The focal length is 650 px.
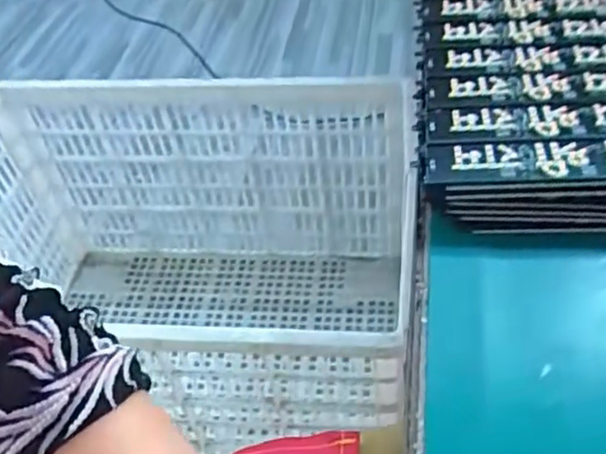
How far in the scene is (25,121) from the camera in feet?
3.881

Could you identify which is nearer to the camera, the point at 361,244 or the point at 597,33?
the point at 597,33

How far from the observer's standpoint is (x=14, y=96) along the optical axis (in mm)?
1141

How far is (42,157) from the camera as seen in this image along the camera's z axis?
1240mm

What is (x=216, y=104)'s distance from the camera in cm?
103.3

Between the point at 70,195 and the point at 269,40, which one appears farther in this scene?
the point at 269,40

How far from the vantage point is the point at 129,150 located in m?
1.184

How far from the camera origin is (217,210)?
1258 millimetres

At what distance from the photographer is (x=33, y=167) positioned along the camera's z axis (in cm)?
125.5

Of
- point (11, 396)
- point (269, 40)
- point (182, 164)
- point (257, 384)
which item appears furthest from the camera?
point (269, 40)

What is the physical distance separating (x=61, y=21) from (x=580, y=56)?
223.6cm

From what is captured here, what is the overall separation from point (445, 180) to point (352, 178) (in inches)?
28.70

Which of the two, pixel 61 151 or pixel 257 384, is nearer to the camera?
pixel 257 384

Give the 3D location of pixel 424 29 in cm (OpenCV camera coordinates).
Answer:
(9.8, -16.0, 51.6)

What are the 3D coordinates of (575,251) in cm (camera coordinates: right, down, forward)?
(16.6, 1.5, 38.6)

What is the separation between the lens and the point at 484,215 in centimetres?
39.7

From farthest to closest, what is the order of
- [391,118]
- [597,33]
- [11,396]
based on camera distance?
1. [391,118]
2. [597,33]
3. [11,396]

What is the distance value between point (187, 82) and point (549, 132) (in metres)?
0.724

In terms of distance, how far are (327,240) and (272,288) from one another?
0.142 meters

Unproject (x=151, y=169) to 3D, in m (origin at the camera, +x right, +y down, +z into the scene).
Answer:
(-0.278, -0.106, 1.212)

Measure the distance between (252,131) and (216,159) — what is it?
0.365ft

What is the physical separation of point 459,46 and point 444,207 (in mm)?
159

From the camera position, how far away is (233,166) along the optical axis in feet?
3.816
